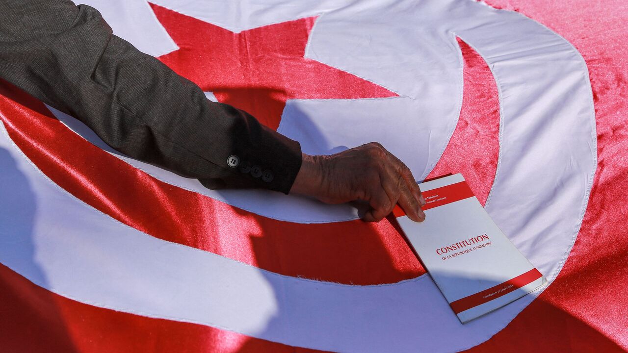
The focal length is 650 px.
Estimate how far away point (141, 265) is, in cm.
65.7
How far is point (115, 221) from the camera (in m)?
0.69
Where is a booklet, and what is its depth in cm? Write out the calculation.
Position in the image: (466, 250)
Endpoints: (420, 184), (507, 303)
Size in pixels = √((507 − 420)² + (303 − 184)²) = 147 px
True size ≈ 16.8 cm
Depth = focal length × true size / size in pixels = 650 × 16.8 / 147 = 74.3 cm
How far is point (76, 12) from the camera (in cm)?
69.4
